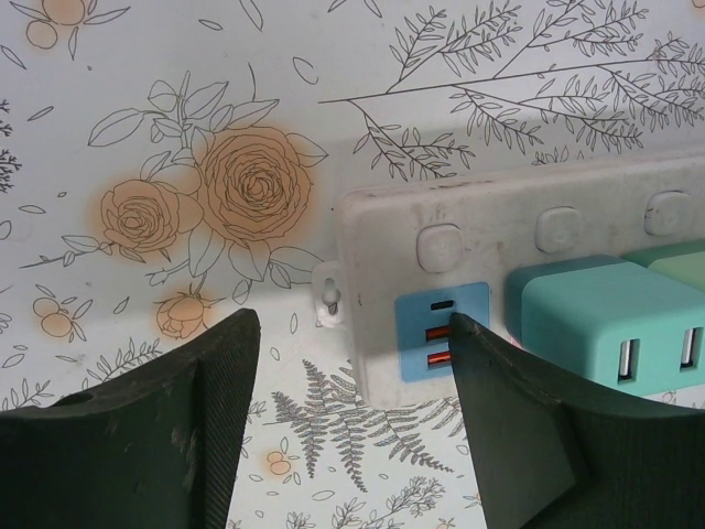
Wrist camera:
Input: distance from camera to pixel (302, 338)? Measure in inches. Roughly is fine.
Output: Roughly 7 in
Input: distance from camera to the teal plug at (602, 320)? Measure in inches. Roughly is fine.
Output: Roughly 4 in
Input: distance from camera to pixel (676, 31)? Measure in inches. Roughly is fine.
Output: Roughly 6 in
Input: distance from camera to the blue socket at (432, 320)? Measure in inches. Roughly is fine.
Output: Roughly 6 in
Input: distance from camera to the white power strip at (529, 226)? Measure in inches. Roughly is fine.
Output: Roughly 6 in
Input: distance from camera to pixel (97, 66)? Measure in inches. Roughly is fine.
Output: Roughly 5 in
